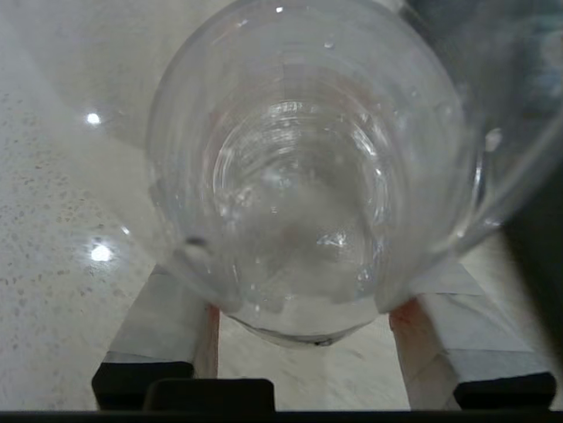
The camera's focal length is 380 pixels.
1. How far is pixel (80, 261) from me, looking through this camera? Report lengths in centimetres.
20.6 cm
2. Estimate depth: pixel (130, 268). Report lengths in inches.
8.0 in
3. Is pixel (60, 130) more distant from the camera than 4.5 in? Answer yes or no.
Yes
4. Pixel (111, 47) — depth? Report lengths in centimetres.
26.2 cm
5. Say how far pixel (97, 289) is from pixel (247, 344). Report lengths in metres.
0.088 m
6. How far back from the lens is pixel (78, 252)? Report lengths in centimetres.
20.8 cm
